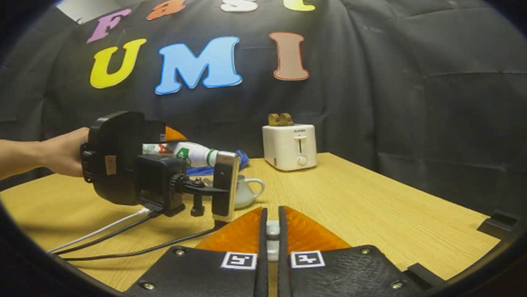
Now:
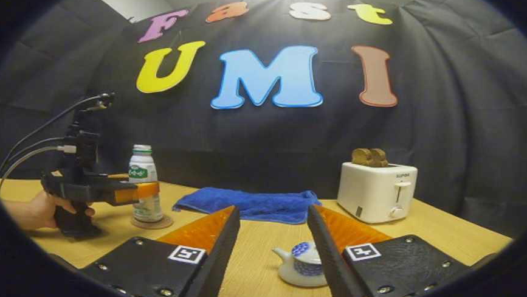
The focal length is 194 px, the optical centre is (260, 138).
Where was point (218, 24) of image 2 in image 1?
[157, 21]
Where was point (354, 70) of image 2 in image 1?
[270, 53]
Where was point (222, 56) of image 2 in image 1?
[161, 51]
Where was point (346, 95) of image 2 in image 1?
[263, 74]
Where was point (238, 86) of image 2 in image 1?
[175, 74]
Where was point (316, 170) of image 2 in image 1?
[243, 134]
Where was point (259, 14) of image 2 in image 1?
[194, 10]
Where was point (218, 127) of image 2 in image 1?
[162, 109]
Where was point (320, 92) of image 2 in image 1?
[239, 73]
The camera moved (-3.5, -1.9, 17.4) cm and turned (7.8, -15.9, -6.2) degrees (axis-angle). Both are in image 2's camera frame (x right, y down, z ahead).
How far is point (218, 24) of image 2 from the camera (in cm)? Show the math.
In image 1: (157, 21)
Lens distortion: too large to triangulate
Estimated depth ~ 75.0 cm
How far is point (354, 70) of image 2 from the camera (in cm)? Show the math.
In image 1: (270, 53)
Lens distortion: too large to triangulate
Estimated depth ~ 58.1 cm
